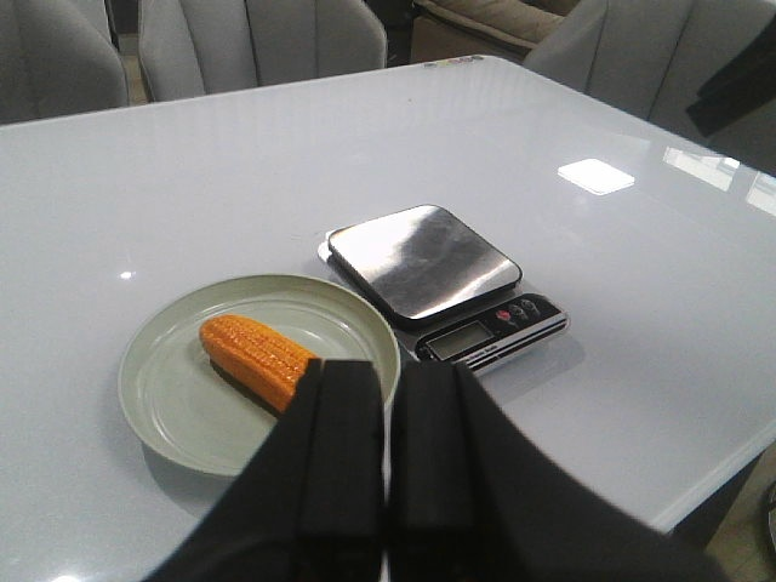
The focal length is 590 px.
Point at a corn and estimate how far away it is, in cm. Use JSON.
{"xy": [268, 363], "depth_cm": 40.8}
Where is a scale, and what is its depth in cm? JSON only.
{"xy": [443, 285], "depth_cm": 50.1}
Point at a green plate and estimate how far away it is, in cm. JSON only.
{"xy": [198, 421], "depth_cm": 40.5}
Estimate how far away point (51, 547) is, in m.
0.341
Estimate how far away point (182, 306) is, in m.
0.475
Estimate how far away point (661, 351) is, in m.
0.516
